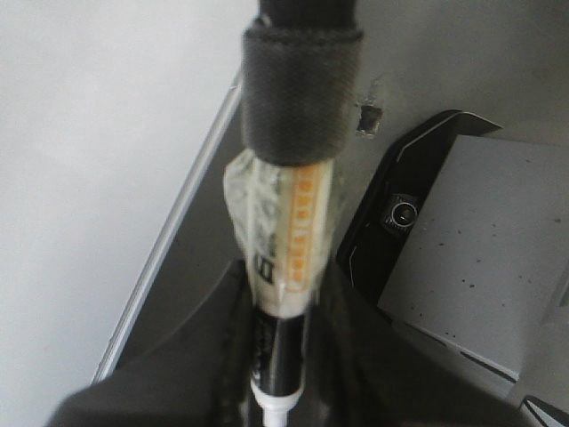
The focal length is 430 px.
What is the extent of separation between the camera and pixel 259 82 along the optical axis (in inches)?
2.66

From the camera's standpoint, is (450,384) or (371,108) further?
(371,108)

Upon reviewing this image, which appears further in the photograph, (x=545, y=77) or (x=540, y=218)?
(x=545, y=77)

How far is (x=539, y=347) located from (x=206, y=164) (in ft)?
1.375

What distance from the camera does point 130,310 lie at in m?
0.389

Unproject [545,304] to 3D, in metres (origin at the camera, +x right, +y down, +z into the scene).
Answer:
(0.301, 0.128, 0.509)

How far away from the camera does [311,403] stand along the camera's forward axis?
4.18 inches

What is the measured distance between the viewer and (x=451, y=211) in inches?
30.07

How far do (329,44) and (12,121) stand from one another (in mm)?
258

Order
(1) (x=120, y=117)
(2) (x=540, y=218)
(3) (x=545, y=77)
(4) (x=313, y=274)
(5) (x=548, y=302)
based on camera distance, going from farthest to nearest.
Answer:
(3) (x=545, y=77)
(2) (x=540, y=218)
(5) (x=548, y=302)
(1) (x=120, y=117)
(4) (x=313, y=274)

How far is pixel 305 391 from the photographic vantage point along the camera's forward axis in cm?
11.3

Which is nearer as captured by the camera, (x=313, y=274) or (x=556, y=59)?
(x=313, y=274)

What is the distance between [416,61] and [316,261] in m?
1.087

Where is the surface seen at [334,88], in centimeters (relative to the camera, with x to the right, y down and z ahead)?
(0.8, -1.6, 6.8)

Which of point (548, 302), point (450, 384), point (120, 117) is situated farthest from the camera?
point (548, 302)

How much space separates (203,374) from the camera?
0.064 m

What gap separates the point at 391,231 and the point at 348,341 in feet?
2.812

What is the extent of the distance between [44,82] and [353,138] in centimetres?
87.0

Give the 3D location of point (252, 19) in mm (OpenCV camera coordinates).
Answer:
(-29, -151, 379)

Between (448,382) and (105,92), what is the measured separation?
0.291 m

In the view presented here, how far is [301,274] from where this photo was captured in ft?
0.288

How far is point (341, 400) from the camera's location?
7.4 centimetres

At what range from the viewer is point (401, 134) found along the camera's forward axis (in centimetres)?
106.9
